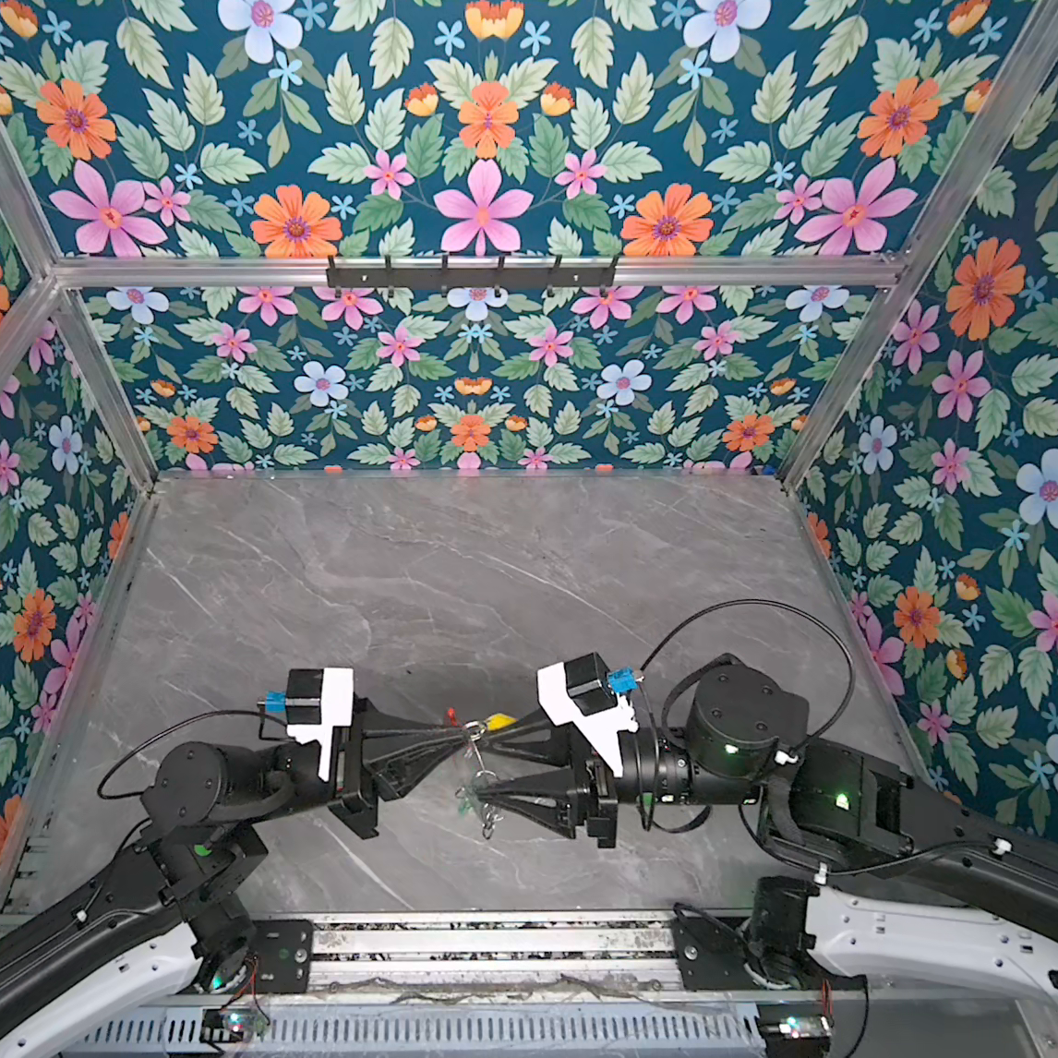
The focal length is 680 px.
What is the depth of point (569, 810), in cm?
50.4
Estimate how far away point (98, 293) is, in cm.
98.5
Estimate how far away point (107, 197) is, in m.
0.879
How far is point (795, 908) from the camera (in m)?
0.654
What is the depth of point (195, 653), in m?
1.005
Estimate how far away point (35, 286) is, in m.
0.927
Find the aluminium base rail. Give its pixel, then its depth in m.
(410, 960), 0.769 m
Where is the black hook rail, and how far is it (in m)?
(447, 276), 0.945 m
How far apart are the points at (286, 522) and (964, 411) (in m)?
0.993
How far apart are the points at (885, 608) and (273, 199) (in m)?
1.067
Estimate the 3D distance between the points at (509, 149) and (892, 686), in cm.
93.9
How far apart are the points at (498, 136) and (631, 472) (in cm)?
64.0
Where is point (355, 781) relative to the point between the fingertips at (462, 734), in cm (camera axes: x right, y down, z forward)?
-7.9, 2.6, -2.9
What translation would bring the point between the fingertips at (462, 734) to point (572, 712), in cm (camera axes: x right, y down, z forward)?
7.4, -3.3, -6.1
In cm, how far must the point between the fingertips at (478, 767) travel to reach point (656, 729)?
14.0
